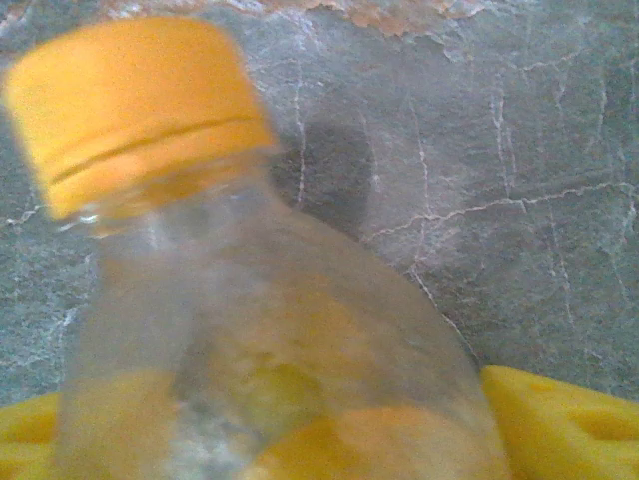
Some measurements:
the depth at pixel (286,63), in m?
0.084 m

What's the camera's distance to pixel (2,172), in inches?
3.3 in

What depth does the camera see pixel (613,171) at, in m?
0.091 m

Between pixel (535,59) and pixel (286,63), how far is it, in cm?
5.5 cm

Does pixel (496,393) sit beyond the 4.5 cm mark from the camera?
yes

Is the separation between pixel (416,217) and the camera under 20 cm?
yes

